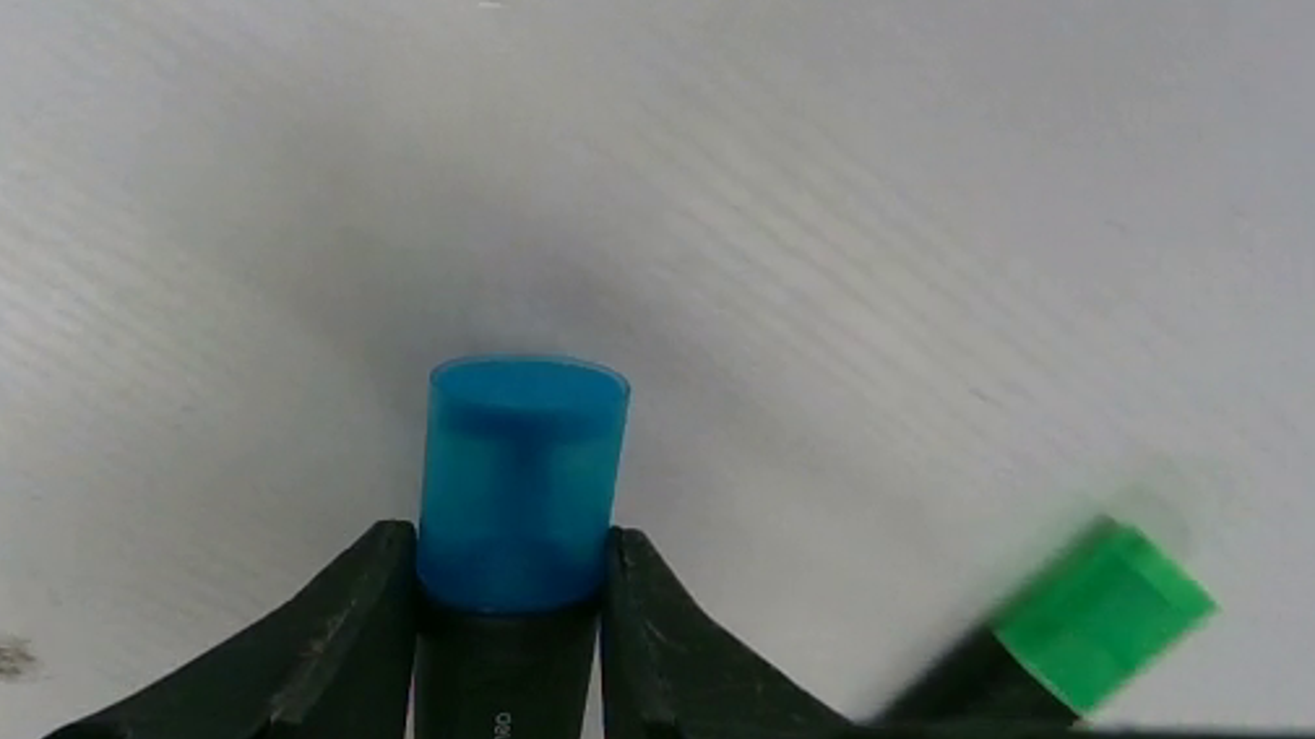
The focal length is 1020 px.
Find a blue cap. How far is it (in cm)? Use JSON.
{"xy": [527, 472], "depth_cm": 12.6}
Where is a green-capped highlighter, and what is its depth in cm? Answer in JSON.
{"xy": [1100, 615], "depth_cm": 18.3}
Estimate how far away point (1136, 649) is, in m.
0.184
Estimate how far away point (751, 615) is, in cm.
18.5
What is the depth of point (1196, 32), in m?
0.152
